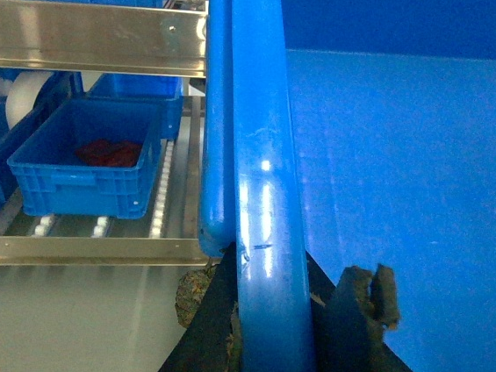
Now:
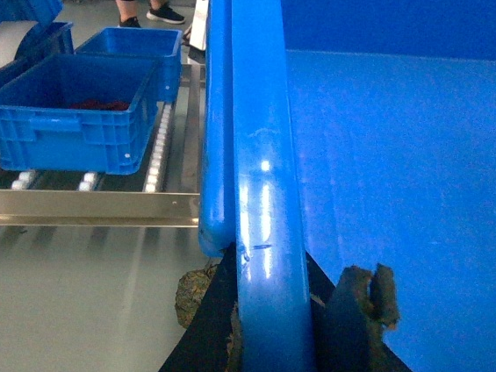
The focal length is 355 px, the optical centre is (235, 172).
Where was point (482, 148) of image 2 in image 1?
[483, 147]
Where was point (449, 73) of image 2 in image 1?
[449, 71]
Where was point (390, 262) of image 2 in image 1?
[390, 262]
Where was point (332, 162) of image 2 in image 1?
[332, 161]
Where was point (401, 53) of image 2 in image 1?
[402, 51]
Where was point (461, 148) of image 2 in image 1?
[462, 147]
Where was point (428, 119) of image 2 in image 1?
[429, 118]
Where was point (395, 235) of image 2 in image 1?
[396, 234]
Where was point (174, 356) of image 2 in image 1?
on the gripper
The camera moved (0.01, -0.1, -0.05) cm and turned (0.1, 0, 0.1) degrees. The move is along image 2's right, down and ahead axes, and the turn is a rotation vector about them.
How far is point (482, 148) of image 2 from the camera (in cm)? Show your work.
Same point in image 1: (483, 147)
Lens distortion: small
With the camera's turn undone = (483, 147) rotated by (-0.1, 0, -0.1) degrees = (483, 147)
Disparity in x = 483 − 482 = 1 px, too small to triangulate
Depth by eye ≈ 27.9 cm
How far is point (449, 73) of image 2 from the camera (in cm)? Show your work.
Same point in image 1: (449, 71)
Lens distortion: small
With the camera's turn undone = (449, 71) rotated by (-0.1, 0, -0.1) degrees = (449, 71)
Disparity in y = 71 − 73 = -2 px, too small to triangulate
Depth by eye ≈ 30.5 cm
